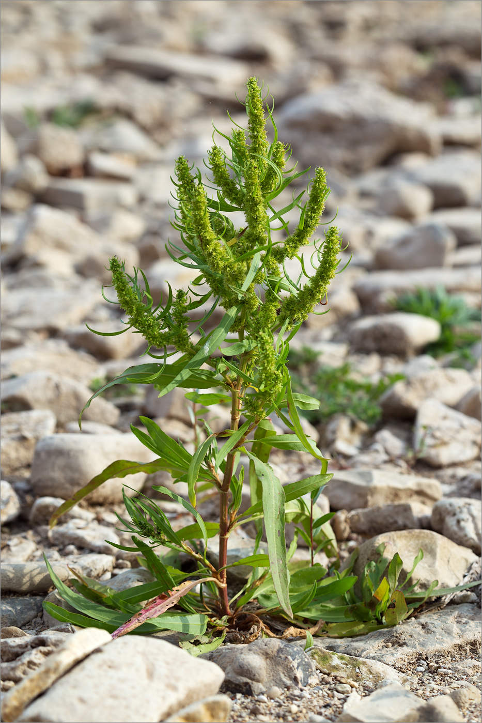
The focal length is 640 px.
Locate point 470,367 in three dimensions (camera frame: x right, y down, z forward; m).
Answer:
(1.72, 0.05, 4.80)

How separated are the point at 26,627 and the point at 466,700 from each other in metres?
1.50

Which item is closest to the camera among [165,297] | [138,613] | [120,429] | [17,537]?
[138,613]

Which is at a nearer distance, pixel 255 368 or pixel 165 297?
pixel 255 368

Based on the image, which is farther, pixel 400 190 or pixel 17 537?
pixel 400 190

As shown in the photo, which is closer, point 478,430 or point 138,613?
point 138,613

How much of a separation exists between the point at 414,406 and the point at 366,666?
2.44 meters

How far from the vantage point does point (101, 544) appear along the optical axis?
2863mm

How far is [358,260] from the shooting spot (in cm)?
675

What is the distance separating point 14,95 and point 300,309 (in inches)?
418

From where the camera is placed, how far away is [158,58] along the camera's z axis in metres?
12.6

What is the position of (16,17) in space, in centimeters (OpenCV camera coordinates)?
(-540, -828, 1537)

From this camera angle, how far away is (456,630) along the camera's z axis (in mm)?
2232

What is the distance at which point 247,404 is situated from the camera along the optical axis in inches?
72.9

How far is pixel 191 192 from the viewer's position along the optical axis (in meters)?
1.81

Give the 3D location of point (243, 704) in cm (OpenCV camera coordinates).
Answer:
(1, 94, 176)

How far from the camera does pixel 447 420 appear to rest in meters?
4.00

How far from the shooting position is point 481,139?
10211 millimetres

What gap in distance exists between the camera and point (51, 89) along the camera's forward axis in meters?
11.5

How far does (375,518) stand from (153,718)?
5.72ft

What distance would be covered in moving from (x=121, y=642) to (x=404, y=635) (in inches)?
41.4

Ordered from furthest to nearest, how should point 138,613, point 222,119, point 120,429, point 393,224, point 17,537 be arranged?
point 222,119 → point 393,224 → point 120,429 → point 17,537 → point 138,613

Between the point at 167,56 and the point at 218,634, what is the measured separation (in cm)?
1283
